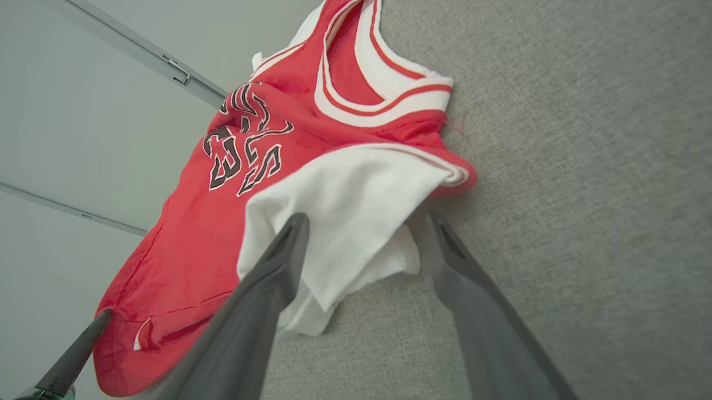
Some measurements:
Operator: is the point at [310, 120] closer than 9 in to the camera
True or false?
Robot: true
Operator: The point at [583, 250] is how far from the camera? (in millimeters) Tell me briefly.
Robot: From where the picture was taken, the point at [583, 250] is about 92 mm away.
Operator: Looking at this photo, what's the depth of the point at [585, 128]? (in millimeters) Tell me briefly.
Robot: The point at [585, 128] has a depth from the camera of 101 mm.
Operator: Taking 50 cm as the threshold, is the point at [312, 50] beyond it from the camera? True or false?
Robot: false
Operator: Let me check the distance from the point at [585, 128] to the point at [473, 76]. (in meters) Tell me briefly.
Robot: The distance from the point at [585, 128] to the point at [473, 76] is 0.055 m.
